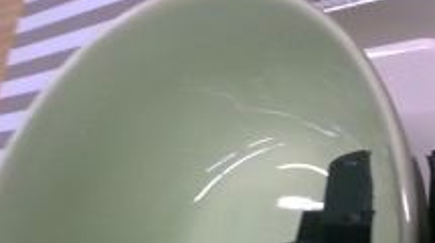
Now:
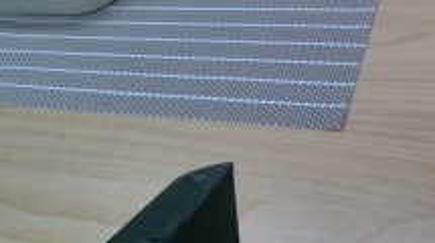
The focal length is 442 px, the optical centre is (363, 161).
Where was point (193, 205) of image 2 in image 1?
on the gripper
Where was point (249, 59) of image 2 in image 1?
out of view
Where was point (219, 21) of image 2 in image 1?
out of view
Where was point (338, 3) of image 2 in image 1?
out of view
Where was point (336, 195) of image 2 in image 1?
out of view
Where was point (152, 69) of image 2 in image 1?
out of view
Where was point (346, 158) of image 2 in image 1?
out of view
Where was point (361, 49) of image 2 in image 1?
out of view
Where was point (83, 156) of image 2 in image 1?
out of view
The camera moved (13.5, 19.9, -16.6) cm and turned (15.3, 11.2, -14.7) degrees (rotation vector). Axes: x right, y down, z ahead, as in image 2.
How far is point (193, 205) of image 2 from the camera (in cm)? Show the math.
In image 1: it moves with the camera, so can't triangulate
Depth: about 7.8 cm
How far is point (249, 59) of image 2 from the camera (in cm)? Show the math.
In image 1: out of view, so can't triangulate
Depth: about 21.4 cm
